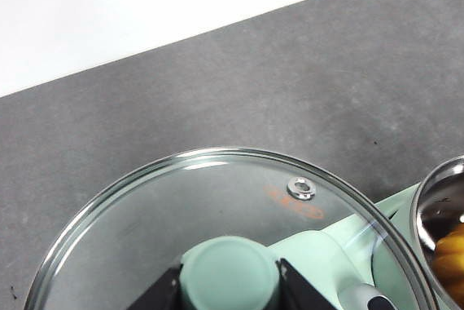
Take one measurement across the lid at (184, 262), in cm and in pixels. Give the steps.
Physical size ≈ 15.5 cm
Edges: (44, 261), (417, 264)
Size in the image = √((417 − 44)² + (264 − 261)²) = 373 px
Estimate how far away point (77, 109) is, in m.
0.502
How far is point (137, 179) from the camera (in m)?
0.171
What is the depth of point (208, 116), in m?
0.502
